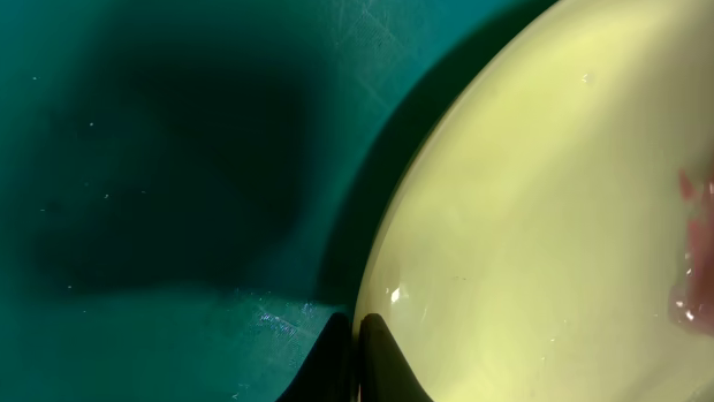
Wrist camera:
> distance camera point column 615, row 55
9.6 cm.
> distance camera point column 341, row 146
9.1 cm.
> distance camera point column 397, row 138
9.4 cm.
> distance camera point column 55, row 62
7.6 cm.
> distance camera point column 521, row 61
9.2 cm.
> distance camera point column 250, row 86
8.4 cm.
